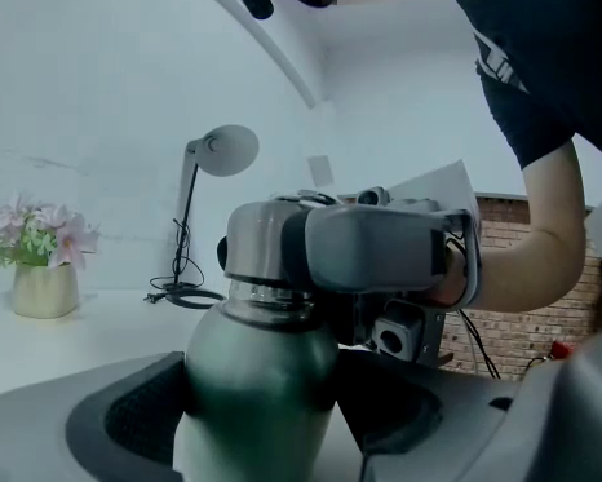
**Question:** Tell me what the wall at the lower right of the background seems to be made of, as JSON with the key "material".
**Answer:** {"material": "brick"}

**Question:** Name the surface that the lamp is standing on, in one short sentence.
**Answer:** The lamp is standing on a white tabletop.

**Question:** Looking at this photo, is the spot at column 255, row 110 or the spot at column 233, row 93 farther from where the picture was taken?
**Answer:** The spot at column 255, row 110 is farther.

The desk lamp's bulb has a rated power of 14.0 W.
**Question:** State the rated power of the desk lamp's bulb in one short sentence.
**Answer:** The desk lamp's bulb is rated at 14.0 W.

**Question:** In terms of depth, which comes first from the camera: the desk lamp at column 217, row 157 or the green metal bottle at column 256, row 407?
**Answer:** Looks like the green metal bottle.

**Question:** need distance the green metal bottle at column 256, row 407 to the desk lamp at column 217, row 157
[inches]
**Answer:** About 19.2 inches apart.

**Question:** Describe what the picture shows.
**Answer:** A gripper holds a shiny green bottle while another gripper-like device grasps its top, with a desk lamp, a pot of pink flowers and a person's arm also in view.

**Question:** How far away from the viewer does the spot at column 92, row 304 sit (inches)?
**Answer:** It's roughly 9.0 inches from the lens.

